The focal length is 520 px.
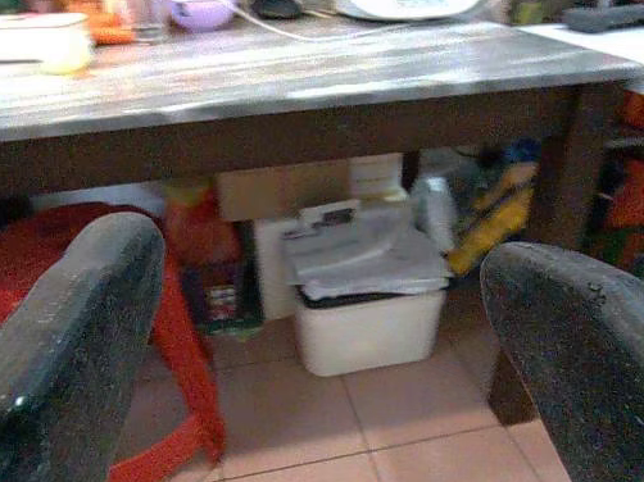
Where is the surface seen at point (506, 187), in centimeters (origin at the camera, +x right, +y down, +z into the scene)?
(38.3, -11.2, 110.5)

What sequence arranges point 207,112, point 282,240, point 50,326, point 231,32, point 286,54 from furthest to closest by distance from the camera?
point 282,240 → point 231,32 → point 286,54 → point 207,112 → point 50,326

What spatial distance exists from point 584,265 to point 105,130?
564mm

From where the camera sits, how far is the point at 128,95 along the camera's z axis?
2.041ft

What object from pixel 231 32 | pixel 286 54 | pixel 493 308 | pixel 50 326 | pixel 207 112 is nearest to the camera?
pixel 50 326

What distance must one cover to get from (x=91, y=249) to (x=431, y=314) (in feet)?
3.659

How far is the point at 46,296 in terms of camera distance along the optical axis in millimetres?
69

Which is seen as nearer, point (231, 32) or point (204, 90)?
point (204, 90)

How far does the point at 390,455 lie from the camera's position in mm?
1039

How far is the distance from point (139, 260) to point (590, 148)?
0.791m

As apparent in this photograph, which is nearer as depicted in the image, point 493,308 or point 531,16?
point 493,308

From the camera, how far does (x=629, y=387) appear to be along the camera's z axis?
0.228ft

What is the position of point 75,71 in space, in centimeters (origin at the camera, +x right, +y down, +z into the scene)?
(-35.9, -24.7, 73.4)

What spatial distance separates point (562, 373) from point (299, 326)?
1055mm

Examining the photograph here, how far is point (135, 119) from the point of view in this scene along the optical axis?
560mm

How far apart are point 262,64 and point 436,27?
37.3cm

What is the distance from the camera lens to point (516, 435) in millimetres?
1072

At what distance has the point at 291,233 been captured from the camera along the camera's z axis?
1204mm

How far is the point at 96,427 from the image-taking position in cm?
7.1

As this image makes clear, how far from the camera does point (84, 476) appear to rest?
2.73 inches

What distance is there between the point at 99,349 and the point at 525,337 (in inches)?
2.76

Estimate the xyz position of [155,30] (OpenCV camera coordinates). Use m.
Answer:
(-0.289, -0.368, 0.884)

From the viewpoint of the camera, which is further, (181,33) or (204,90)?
(181,33)
